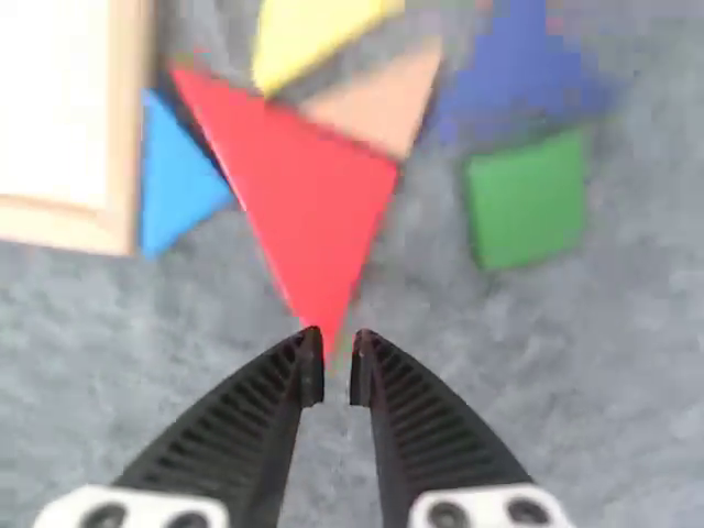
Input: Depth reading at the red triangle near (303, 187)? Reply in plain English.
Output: I'd estimate 16cm.
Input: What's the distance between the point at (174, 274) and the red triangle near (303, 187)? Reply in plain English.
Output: My estimate is 5cm.
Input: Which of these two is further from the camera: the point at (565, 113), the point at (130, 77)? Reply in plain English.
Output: The point at (565, 113) is the more distant one.
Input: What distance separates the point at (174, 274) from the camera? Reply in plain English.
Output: 17cm.
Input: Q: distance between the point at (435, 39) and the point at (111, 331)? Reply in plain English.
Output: roughly 14cm
